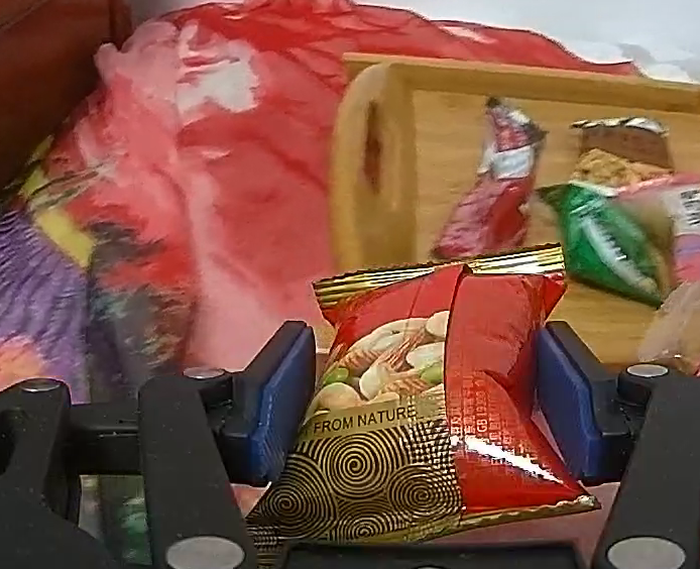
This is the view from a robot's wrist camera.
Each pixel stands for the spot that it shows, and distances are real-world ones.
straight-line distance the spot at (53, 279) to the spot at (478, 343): 23.6 cm.
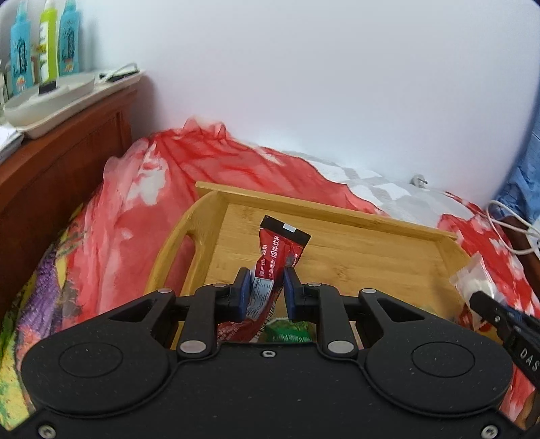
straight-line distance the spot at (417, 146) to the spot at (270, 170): 35.9 cm.
